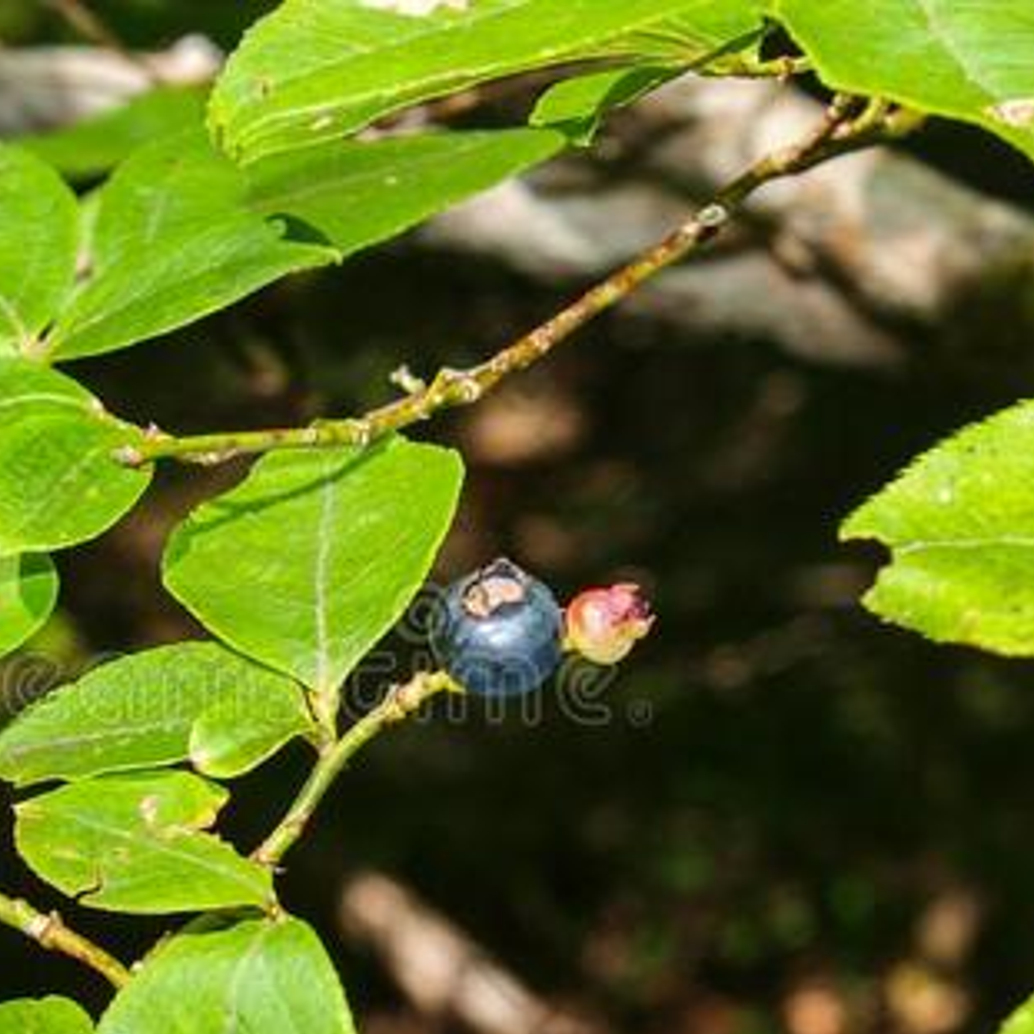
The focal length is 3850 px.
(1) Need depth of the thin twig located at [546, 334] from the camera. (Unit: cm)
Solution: 24.6 centimeters
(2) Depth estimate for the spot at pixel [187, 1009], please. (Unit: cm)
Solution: 22.5 centimeters
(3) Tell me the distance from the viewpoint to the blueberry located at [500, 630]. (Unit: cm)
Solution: 24.6 centimeters
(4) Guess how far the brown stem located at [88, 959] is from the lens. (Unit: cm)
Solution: 23.8 centimeters
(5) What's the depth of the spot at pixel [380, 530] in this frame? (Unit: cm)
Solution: 24.4 centimeters
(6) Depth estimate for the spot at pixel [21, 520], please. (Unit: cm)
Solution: 23.5 centimeters
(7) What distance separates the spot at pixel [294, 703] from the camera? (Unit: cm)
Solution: 24.3 centimeters
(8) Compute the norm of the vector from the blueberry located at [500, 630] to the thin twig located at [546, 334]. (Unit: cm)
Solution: 1.9 centimeters
